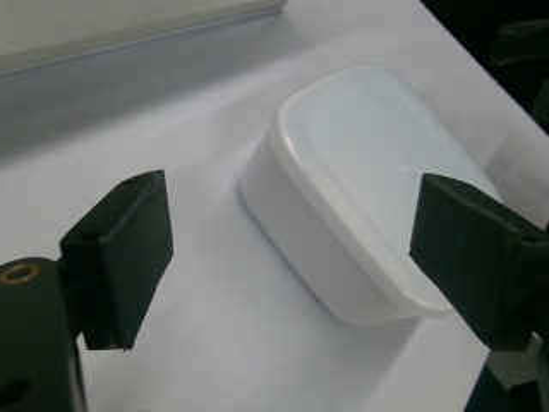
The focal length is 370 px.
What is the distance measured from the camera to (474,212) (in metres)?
0.084

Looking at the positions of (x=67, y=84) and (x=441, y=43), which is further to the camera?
(x=441, y=43)

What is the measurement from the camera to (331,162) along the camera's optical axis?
0.170m

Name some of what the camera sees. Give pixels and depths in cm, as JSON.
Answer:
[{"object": "box", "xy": [368, 163], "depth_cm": 18.1}]

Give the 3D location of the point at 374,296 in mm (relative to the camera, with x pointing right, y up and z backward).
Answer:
(46, -41, -172)

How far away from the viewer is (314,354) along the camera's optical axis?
19.5cm

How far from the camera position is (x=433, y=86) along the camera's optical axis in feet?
1.218

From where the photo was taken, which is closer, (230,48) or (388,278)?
(388,278)

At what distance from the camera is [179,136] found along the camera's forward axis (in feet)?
0.715

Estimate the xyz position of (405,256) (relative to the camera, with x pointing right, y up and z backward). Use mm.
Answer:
(58, -22, -164)

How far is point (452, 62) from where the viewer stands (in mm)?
413

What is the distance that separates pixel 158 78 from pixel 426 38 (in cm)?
32.2

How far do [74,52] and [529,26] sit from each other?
0.938 feet

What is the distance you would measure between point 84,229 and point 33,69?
170 mm

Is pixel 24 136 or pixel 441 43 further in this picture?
pixel 441 43

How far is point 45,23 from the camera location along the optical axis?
0.664 ft

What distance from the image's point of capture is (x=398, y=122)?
20.8cm

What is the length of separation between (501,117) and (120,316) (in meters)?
0.446
